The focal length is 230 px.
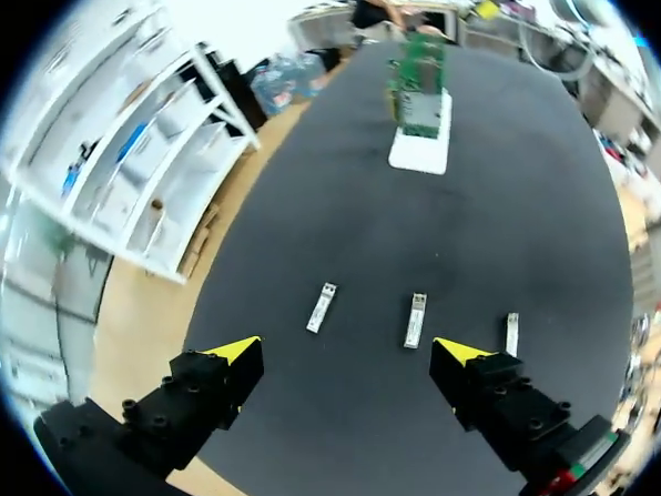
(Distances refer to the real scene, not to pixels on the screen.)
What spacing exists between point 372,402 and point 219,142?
5.422 ft

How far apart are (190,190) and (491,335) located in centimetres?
179.7

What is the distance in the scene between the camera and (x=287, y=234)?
0.31 meters

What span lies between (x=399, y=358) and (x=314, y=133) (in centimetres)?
38.5

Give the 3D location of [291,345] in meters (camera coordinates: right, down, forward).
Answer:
(-0.046, 0.111, 0.249)

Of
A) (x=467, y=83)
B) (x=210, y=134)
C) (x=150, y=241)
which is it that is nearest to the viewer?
(x=467, y=83)

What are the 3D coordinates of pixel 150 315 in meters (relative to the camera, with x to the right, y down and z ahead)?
(-1.429, 0.509, 1.373)

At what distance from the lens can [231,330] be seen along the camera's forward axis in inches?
10.97

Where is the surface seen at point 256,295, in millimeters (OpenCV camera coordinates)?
(-96, 61, 289)

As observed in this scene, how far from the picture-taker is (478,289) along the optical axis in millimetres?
215

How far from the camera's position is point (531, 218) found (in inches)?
8.74

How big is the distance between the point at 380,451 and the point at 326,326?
0.16 meters

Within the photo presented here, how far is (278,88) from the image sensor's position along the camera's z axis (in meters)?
1.66

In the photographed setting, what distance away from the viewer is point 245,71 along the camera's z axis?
1686 mm

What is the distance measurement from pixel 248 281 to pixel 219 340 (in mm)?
95

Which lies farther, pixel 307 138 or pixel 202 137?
pixel 202 137

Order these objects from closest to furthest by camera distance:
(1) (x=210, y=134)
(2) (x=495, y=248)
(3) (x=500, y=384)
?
1. (3) (x=500, y=384)
2. (2) (x=495, y=248)
3. (1) (x=210, y=134)

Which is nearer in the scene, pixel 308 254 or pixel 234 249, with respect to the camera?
pixel 308 254

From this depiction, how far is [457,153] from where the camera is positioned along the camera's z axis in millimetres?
293

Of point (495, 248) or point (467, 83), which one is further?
point (467, 83)

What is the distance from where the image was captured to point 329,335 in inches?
9.56

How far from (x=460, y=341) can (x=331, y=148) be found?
338 millimetres

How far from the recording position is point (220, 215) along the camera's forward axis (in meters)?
1.49
